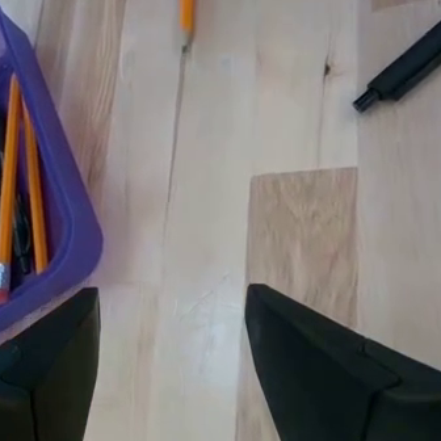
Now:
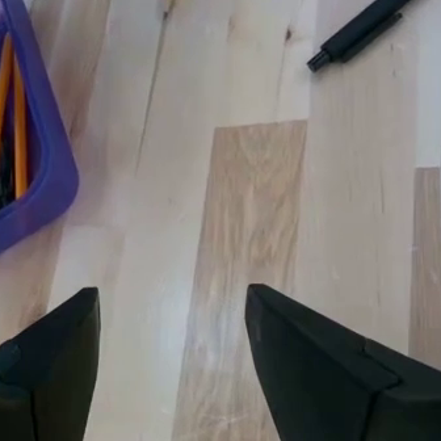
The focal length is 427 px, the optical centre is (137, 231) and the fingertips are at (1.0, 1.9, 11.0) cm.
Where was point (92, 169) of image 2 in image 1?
[116, 224]
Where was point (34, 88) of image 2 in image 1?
[47, 139]
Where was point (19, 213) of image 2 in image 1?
[41, 285]
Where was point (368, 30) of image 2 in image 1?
[422, 65]
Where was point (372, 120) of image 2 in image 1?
[434, 166]
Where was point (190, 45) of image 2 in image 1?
[215, 83]
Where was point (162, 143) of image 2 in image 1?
[192, 193]
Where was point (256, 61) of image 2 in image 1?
[291, 100]
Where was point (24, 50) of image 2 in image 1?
[32, 95]
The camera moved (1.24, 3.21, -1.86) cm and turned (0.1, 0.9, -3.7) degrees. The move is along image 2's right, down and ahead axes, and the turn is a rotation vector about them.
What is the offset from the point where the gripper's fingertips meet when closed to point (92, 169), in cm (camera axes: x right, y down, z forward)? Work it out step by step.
In image 1: (116, 224)
Lens distortion: small
Without the rotation = (116, 224) rotated by (-0.1, -0.9, 3.7) degrees = (110, 223)
Disparity in y = 223 - 169 = 54 px
Pixels from centre = 223 - 231 = -8 px
Depth = (focal length * move down - pixels from centre * move ahead) / disparity = (427 * 3.21 - (-8) * (-1.86)) / 54 = (1370.67 - 14.88) / 54 = 1355.79 / 54 = 25.1 cm
Right of the camera = (x - centre x) * depth / focal length = (92 - 137) * 25.1 / 427 = -2.6 cm
Down from the camera = (y - centre y) * depth / focal length = (169 - 231) * 25.1 / 427 = -3.6 cm
Offset = (right, down, depth) - fingertips = (-2.6, -3.6, 25.1) - (1.0, 1.9, 11.0) = (-3.6, -5.5, 14.1) cm
Between the fingers? no
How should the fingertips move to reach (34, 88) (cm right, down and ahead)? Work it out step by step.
In image 1: (47, 139)
Lens distortion: small
Without the rotation = (47, 139) rotated by (-0.1, -0.9, 3.7) degrees = (46, 134)
Disparity in y = 134 - 88 = 46 px
Pixels from centre = 134 - 231 = -97 px
Depth = (focal length * move down - pixels from centre * move ahead) / disparity = (427 * 3.21 - (-97) * (-1.86)) / 46 = (1370.67 - 180.42) / 46 = 1190.25 / 46 = 25.9 cm
Right of the camera = (x - centre x) * depth / focal length = (34 - 137) * 25.9 / 427 = -6.2 cm
Down from the camera = (y - centre y) * depth / focal length = (88 - 231) * 25.9 / 427 = -8.7 cm
Offset = (right, down, depth) - fingertips = (-6.2, -8.7, 25.9) - (1.0, 1.9, 11.0) = (-7.2, -10.6, 14.9) cm
Between the fingers? no
